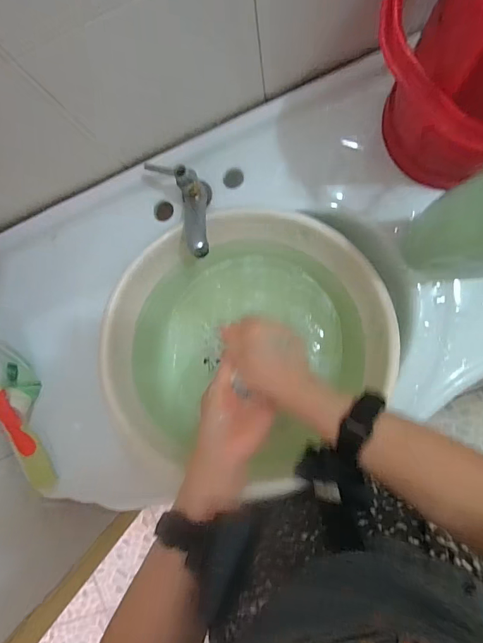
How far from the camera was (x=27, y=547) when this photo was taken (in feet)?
1.705

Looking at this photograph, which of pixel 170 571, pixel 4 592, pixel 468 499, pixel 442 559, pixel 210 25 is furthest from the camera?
pixel 4 592

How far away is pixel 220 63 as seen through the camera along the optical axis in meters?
0.443

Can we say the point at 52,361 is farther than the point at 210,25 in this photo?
Yes

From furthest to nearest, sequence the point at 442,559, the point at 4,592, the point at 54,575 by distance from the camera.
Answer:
the point at 54,575, the point at 4,592, the point at 442,559

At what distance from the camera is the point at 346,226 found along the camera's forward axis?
1.629 feet

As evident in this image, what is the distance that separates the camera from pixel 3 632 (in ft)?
1.502

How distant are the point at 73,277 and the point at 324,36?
0.444 meters

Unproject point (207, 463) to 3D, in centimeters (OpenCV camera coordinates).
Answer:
(-3.2, 13.2, 35.1)

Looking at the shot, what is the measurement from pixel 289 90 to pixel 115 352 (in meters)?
0.392

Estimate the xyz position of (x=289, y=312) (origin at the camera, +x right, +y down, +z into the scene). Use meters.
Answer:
(0.069, -0.013, 0.543)

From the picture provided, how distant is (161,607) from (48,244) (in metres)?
0.451

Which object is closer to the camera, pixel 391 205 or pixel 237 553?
pixel 237 553

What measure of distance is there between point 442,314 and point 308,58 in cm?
35.6

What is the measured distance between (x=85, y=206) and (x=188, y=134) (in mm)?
170

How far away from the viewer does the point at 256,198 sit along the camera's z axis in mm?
505

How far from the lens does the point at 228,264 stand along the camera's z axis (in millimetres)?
544

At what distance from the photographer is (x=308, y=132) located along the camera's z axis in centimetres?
48.5

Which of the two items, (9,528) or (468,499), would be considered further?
(9,528)

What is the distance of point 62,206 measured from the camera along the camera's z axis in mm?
512

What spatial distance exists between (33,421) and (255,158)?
465 mm

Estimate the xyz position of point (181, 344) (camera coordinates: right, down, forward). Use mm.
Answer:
(-87, 34, 551)

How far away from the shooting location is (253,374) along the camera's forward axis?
391mm
